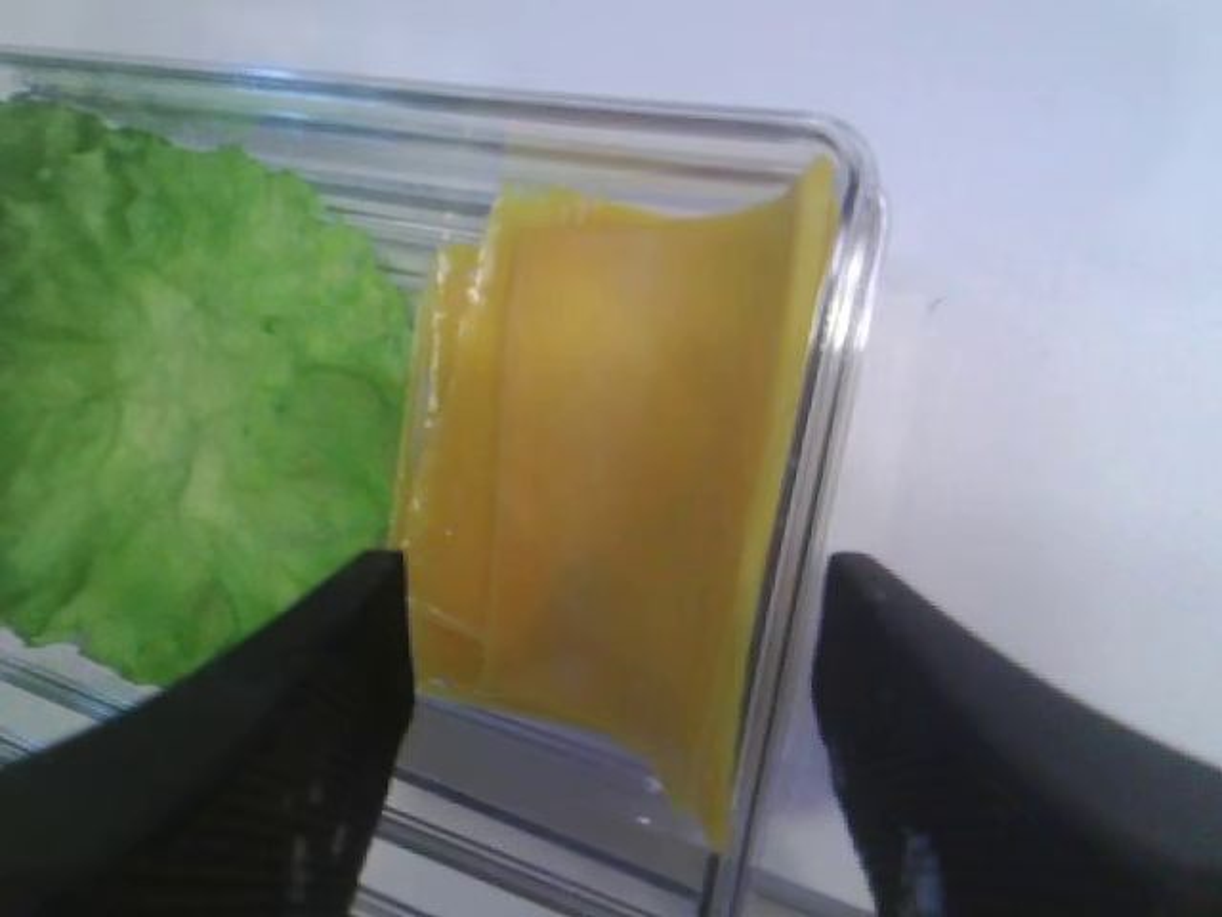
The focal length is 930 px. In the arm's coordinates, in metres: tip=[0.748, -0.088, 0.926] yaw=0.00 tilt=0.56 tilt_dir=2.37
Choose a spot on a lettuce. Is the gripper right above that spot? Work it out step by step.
Lettuce: at (205, 335)
Going straight down, the gripper lands at: (676, 591)
Offset right in the image ≈ -0.117 m
Offset up in the image ≈ 0.046 m
Image right, in the arm's axes = (cos(yaw), sin(yaw)) = (cos(0.00), sin(0.00)) = (1.000, 0.000)
Image up, in the arm's axes = (-sin(yaw), cos(yaw)) = (0.000, 1.000)
Move = offset right × image right + offset up × image up = -0.117 × (1.000, 0.000) + 0.046 × (0.000, 1.000) = (-0.117, 0.046) m
Goal = tip + move = (0.748, -0.088) + (-0.117, 0.046) = (0.631, -0.042) m
Distance to move = √((-0.117)² + 0.046²) = 0.126 m
Lined up (within 0.02 m)? 0.126 ≥ 0.02, so no
